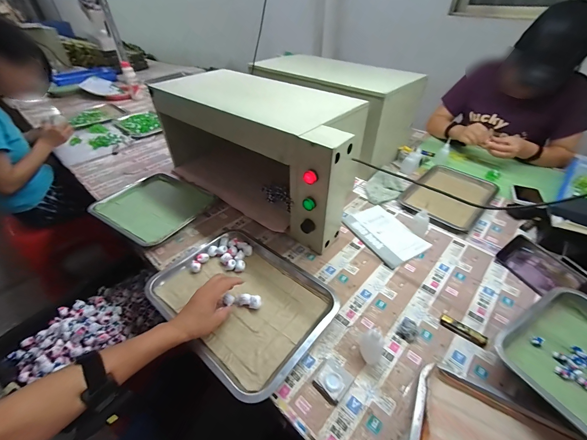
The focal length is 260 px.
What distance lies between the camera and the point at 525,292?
565 millimetres

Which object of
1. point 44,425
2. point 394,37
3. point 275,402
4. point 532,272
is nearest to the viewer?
point 44,425

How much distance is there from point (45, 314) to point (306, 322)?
0.71 m

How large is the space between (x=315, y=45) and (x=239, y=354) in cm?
235.7

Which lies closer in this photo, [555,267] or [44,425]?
[44,425]

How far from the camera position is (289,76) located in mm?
848

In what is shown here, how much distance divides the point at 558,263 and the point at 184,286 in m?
0.78

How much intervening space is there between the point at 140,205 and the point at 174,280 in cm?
34.3

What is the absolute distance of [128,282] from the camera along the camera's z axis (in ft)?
2.70

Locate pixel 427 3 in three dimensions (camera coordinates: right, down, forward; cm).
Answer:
(87.5, -142.0, 176.6)

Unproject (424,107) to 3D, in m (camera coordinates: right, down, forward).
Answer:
(0.948, -0.815, 1.946)

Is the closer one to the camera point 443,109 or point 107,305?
point 107,305

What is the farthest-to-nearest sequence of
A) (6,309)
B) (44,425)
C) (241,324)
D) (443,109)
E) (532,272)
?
(6,309), (443,109), (532,272), (241,324), (44,425)

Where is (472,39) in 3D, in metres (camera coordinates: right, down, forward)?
(1.110, -1.122, 1.670)

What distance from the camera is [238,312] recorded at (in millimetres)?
519

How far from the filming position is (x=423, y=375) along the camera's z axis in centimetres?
42.7

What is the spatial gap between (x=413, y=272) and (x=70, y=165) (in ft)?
3.88

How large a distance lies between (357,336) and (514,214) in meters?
0.60

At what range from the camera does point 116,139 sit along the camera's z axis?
110.0 centimetres

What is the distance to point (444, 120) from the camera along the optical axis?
3.572 ft

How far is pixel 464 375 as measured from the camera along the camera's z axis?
1.401ft

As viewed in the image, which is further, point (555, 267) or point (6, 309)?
point (6, 309)

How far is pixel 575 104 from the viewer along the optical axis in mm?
827
